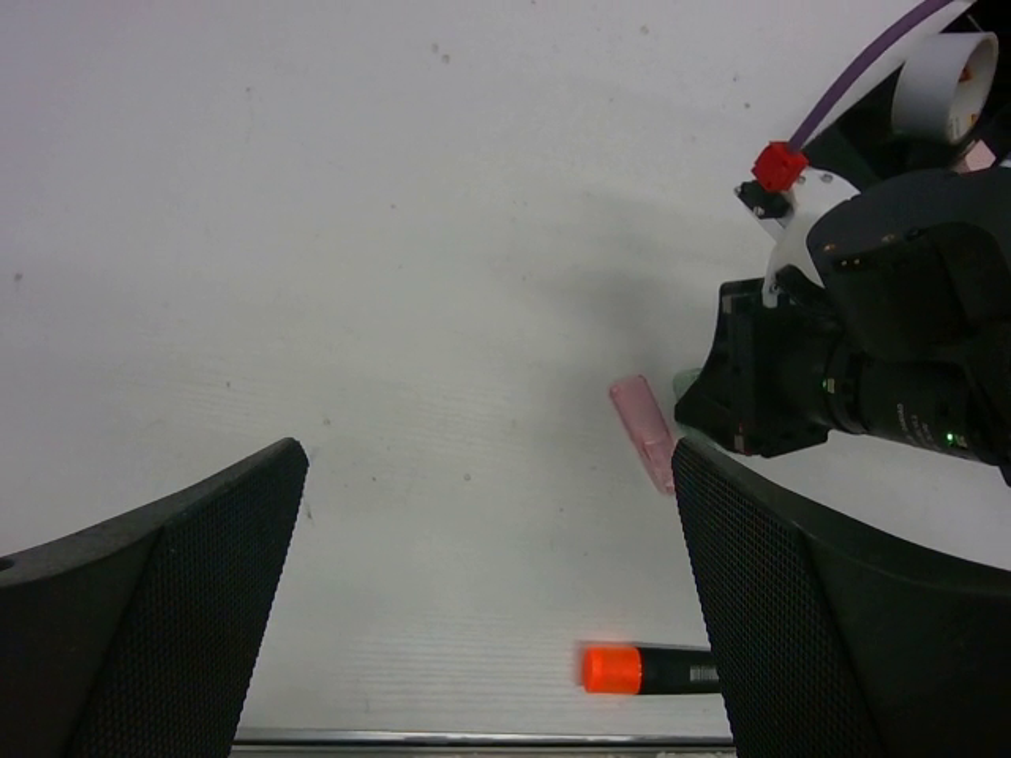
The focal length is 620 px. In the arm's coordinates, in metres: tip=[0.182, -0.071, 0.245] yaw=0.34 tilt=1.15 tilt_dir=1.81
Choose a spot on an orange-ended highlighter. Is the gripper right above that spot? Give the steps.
Orange-ended highlighter: pixel (616, 670)
Going straight down, the gripper lands at: (405, 537)
Error right in the image ≈ 0.128 m
Error up in the image ≈ -0.076 m
Image right, in the arm's axes = (cos(yaw), sin(yaw)) = (cos(0.34), sin(0.34)) = (0.943, 0.333)
Image up, in the arm's axes = (-sin(yaw), cos(yaw)) = (-0.333, 0.943)
Move = error right * image right + error up * image up = 0.128 * (0.943, 0.333) + (-0.076) * (-0.333, 0.943) = (0.146, -0.029) m
Target = tip + move = (0.182, -0.071) + (0.146, -0.029) = (0.328, -0.100) m
Distance to move = sqrt(0.146^2 + (-0.029)^2) = 0.149 m
Lined up (within 0.02 m)? 0.149 >= 0.02, so no
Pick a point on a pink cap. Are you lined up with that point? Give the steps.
Pink cap: pixel (634, 398)
Going straight down, the gripper lands at: (405, 537)
Error right in the image ≈ 0.148 m
Error up in the image ≈ 0.094 m
Image right, in the arm's axes = (cos(yaw), sin(yaw)) = (cos(0.34), sin(0.34)) = (0.943, 0.333)
Image up, in the arm's axes = (-sin(yaw), cos(yaw)) = (-0.333, 0.943)
Move = error right * image right + error up * image up = 0.148 * (0.943, 0.333) + 0.094 * (-0.333, 0.943) = (0.108, 0.138) m
Target = tip + move = (0.182, -0.071) + (0.108, 0.138) = (0.290, 0.067) m
Distance to move = sqrt(0.108^2 + 0.138^2) = 0.175 m
Lined up (within 0.02 m)? 0.175 >= 0.02, so no
